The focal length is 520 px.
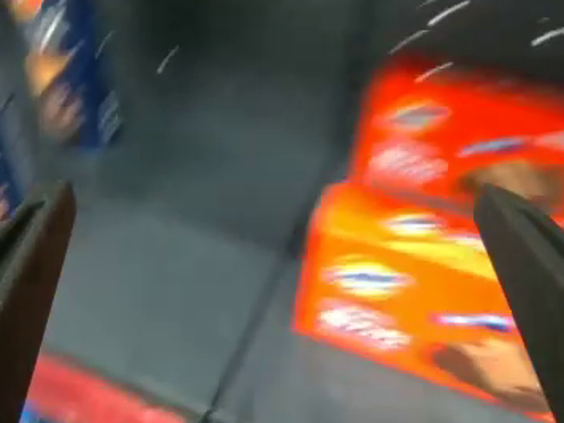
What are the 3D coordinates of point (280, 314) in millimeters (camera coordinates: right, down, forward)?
(-2, 70, 357)

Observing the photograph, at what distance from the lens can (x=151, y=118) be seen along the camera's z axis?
0.486 metres

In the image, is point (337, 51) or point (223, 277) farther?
point (337, 51)

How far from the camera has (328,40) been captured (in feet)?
1.496

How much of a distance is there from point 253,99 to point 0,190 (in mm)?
268

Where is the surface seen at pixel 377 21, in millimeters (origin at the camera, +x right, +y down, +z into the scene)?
(77, -156, 432)

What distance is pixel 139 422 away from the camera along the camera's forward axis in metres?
0.312

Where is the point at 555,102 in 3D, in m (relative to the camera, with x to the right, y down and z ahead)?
(0.209, -0.084, 0.414)

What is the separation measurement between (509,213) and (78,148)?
15.93 inches

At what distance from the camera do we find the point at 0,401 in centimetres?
7.9

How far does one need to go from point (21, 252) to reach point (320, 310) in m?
0.256

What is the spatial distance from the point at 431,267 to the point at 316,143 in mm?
229

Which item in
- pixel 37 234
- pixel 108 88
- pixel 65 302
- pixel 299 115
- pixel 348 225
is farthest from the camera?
pixel 299 115

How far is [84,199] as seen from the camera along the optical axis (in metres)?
0.407

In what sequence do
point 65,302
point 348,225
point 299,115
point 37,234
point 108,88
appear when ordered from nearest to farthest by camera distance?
point 37,234 < point 348,225 < point 65,302 < point 108,88 < point 299,115

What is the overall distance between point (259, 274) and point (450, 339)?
0.136 meters

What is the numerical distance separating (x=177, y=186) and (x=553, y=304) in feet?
1.187

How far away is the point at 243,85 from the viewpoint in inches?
20.23

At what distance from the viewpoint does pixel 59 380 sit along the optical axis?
322 millimetres

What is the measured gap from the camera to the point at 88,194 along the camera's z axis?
41.0cm

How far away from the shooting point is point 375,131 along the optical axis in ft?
1.489

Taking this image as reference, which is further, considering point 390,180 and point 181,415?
point 390,180
